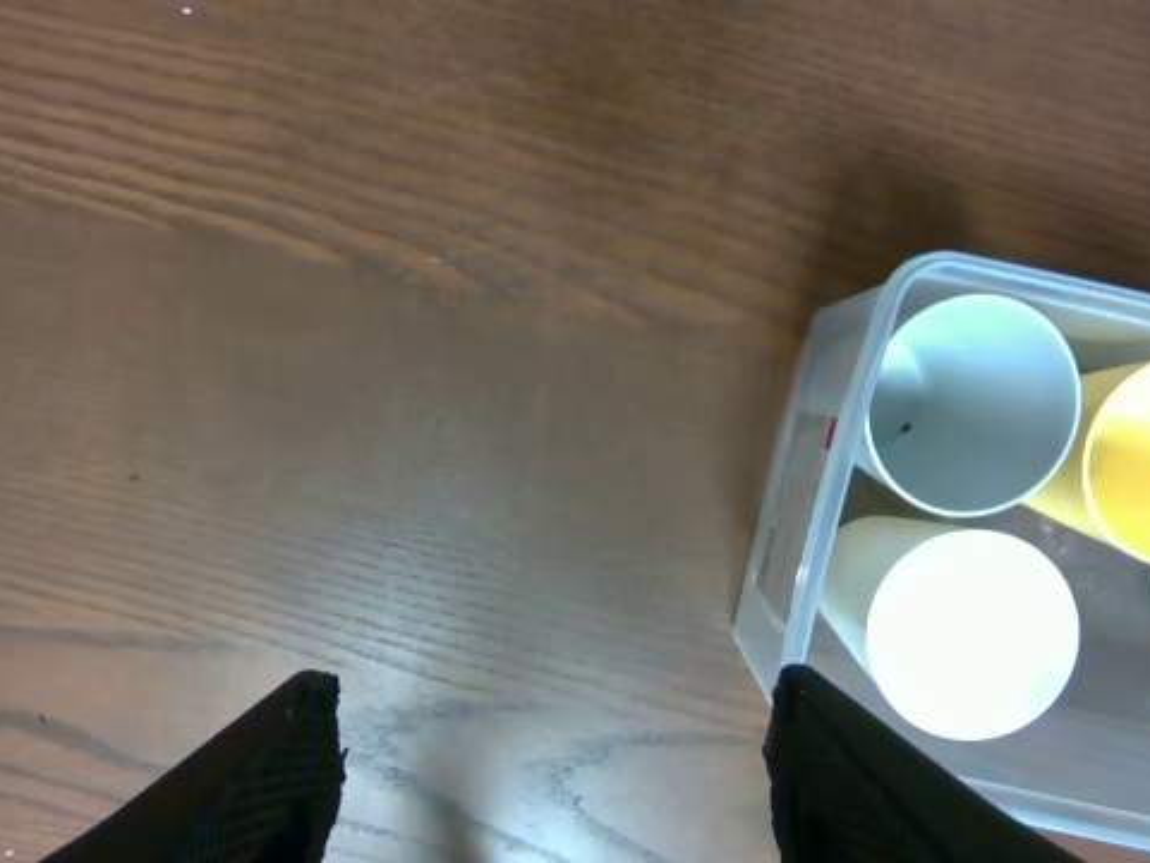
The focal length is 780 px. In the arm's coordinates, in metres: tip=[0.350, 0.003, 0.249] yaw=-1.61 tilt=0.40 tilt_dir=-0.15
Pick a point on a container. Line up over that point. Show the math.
Container: pixel (1132, 770)
Spot straight below the gripper: (508, 471)
Error right in the picture ≈ 0.307 m
Error up in the picture ≈ -0.145 m
Picture right, in the arm's axes = (cos(yaw), sin(yaw)) = (cos(-1.61), sin(-1.61)) = (-0.039, -0.999)
Picture up, in the arm's axes = (-sin(yaw), cos(yaw)) = (0.999, -0.039)
Move = error right × picture right + error up × picture up = 0.307 × (-0.039, -0.999) + (-0.145) × (0.999, -0.039) = (-0.157, -0.301) m
Goal = tip + move = (0.350, 0.003) + (-0.157, -0.301) = (0.193, -0.298) m
Length of the move = √((-0.157)² + (-0.301)²) = 0.339 m
Lined up to begin with (within 0.02 m)? 0.339 ≥ 0.02, so no
